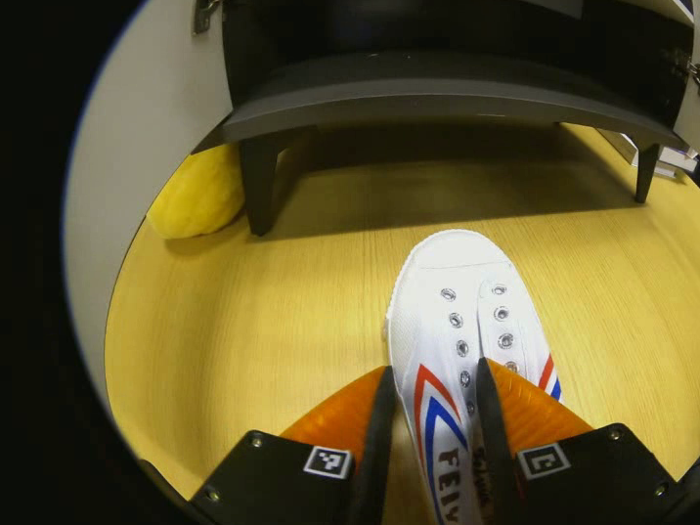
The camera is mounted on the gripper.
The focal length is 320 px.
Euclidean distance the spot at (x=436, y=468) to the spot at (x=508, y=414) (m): 0.054
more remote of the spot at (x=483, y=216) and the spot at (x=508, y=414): spot at (x=483, y=216)
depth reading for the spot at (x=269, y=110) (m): 0.172
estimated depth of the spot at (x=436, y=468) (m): 0.111
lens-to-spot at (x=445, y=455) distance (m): 0.113
